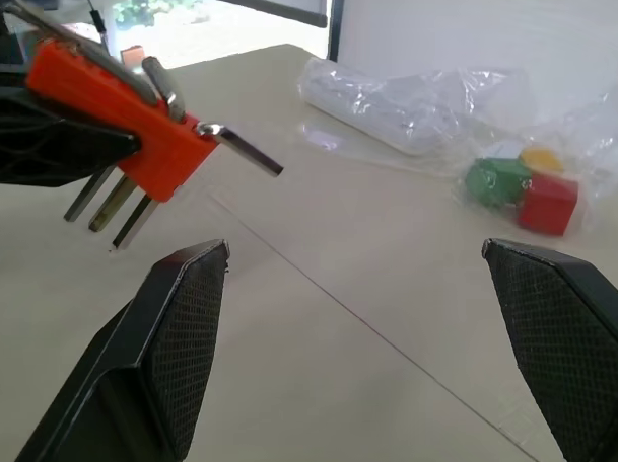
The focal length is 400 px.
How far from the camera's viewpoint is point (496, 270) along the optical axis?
0.318 ft

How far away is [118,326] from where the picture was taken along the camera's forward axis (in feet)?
0.202

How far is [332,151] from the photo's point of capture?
0.471 m

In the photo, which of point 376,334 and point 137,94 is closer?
point 137,94

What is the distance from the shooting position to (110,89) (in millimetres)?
114

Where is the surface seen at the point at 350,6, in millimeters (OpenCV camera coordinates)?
(93, -501, 894)

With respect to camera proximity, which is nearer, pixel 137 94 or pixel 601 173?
pixel 137 94

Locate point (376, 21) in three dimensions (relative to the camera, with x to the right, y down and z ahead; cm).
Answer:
(14.6, -45.0, 86.3)

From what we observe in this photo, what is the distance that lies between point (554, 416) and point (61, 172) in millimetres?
141

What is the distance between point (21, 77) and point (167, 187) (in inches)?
2.01

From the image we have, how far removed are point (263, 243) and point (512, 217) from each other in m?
0.246

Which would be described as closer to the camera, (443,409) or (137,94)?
(137,94)

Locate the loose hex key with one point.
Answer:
(237, 145)

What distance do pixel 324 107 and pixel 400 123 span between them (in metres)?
0.113

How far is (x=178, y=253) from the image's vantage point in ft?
0.268

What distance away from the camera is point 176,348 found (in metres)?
0.067

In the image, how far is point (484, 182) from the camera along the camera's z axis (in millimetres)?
400

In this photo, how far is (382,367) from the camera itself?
0.257 m
